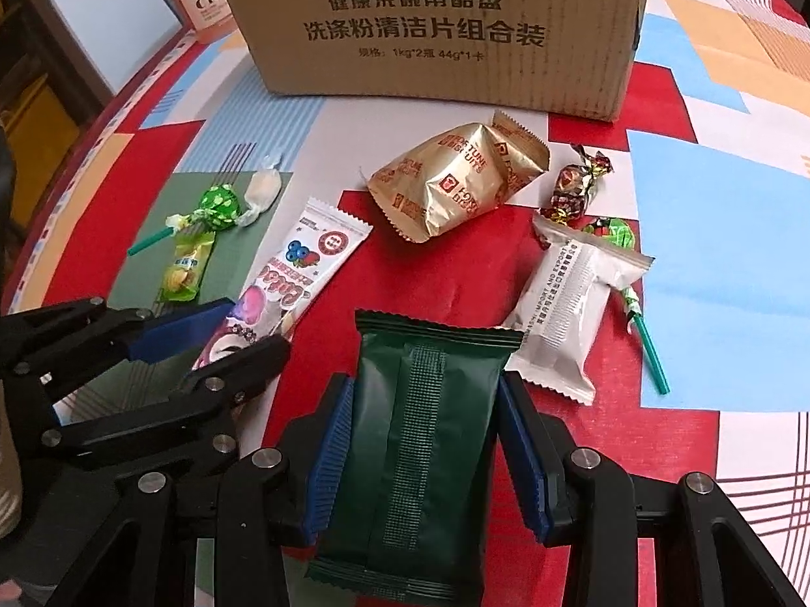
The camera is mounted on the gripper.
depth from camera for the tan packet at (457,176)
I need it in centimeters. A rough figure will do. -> The tan packet at (457,176) sits about 16 centimeters away.
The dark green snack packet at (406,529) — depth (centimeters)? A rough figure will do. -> 10 centimeters, roughly.
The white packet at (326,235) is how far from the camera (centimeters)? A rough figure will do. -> The white packet at (326,235) sits about 19 centimeters away.
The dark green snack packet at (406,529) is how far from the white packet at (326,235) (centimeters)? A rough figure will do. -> About 14 centimeters.
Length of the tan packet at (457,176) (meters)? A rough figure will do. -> Best guess, 0.07 meters.
